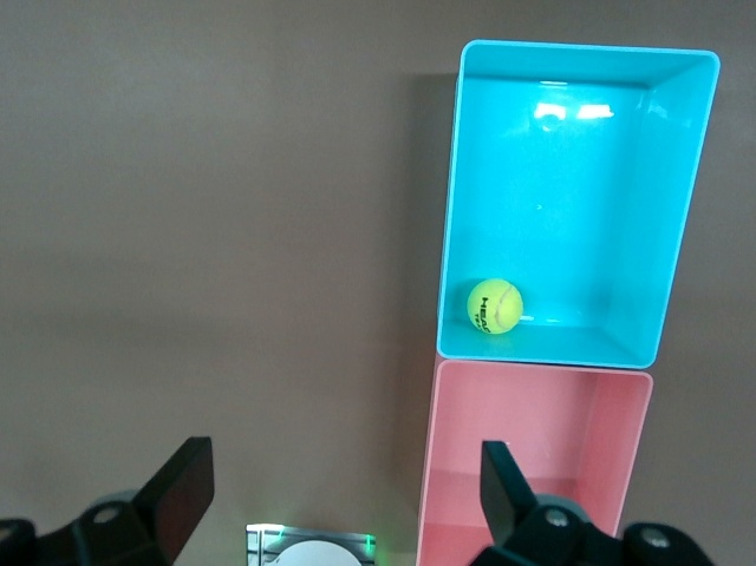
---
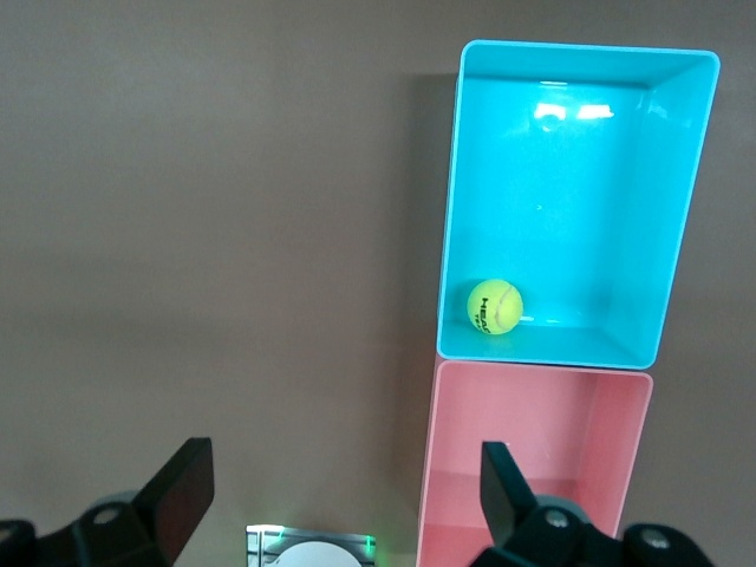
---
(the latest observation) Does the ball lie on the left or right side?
right
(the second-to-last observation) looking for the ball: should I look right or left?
right
